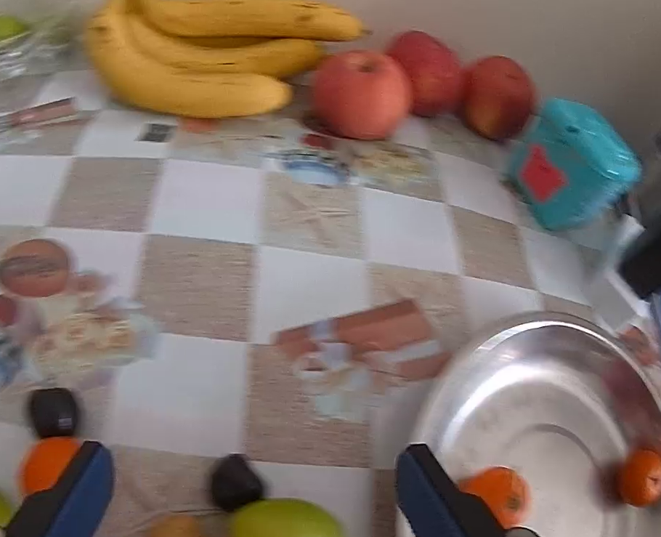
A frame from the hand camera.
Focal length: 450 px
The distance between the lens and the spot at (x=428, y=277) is 11 inches.
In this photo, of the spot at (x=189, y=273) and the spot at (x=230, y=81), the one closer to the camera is the spot at (x=189, y=273).
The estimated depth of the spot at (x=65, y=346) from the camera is 8 inches.
